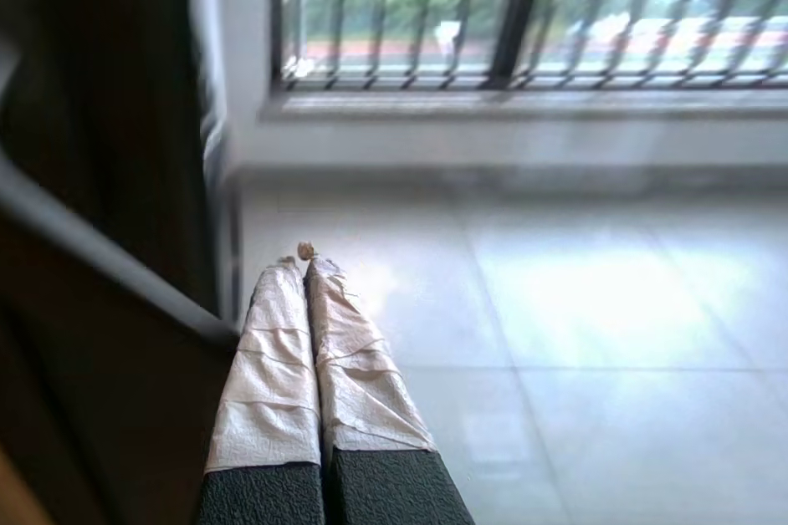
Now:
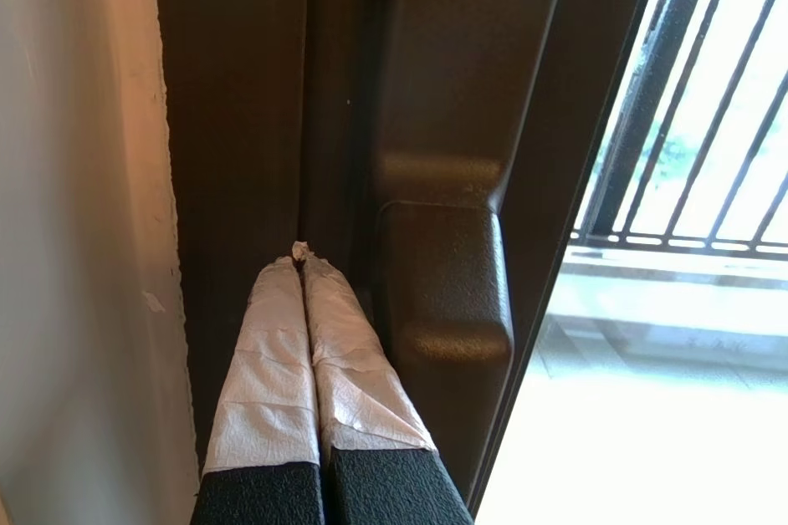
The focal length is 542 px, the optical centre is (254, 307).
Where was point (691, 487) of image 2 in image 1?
[639, 381]
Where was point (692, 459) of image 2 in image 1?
[644, 355]
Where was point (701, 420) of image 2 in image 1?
[658, 320]
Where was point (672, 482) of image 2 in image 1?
[623, 377]
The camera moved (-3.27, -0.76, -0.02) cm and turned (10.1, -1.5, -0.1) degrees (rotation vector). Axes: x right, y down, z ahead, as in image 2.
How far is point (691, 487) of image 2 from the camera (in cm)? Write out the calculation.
In image 1: (639, 381)
Lens distortion: small
With the camera's turn undone = (639, 381) rotated by (-10.1, 1.5, 0.1) degrees = (677, 485)
Parallax in x = 677 − 691 = -14 px
Pixels from centre = 677 − 254 = 423 px
Depth = (focal length × move right − pixels from centre × move ahead) ÷ parallax = (542 × (-3.27) − 423 × (-0.02)) ÷ (-14) = (-1772.34 − (-8.46)) ÷ (-14) = -1763.88 ÷ (-14) = 126.0 cm
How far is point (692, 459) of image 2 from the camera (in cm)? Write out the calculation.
In image 1: (644, 355)
Lens distortion: small
With the camera's turn undone = (644, 355) rotated by (-10.1, 1.5, 0.1) degrees = (679, 457)
Parallax in x = 679 − 692 = -13 px
Pixels from centre = 679 − 254 = 425 px
Depth = (focal length × move right − pixels from centre × move ahead) ÷ parallax = (542 × (-3.27) − 425 × (-0.02)) ÷ (-13) = (-1772.34 − (-8.5)) ÷ (-13) = -1763.84 ÷ (-13) = 135.7 cm
